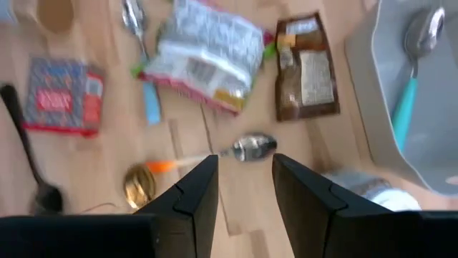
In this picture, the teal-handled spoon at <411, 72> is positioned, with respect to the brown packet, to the right.
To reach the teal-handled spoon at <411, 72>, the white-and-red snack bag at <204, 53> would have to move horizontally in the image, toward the right.
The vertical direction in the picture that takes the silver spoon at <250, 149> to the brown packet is up.
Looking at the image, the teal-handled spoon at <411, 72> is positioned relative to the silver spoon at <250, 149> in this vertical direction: up.
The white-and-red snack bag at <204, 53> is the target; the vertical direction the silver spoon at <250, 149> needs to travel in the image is up.
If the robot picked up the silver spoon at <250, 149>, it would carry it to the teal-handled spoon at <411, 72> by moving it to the right in the frame.
